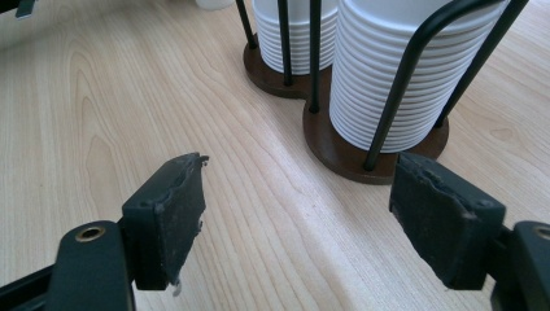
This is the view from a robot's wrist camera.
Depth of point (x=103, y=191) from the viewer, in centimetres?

22.2 centimetres or so.

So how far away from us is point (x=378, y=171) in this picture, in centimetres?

Its depth is about 19.2 centimetres.

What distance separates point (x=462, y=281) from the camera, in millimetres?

Depth: 69 millimetres.

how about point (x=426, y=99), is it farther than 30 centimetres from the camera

No.

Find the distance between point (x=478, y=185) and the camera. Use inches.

About 7.5 inches.

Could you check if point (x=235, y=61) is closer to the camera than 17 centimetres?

No.

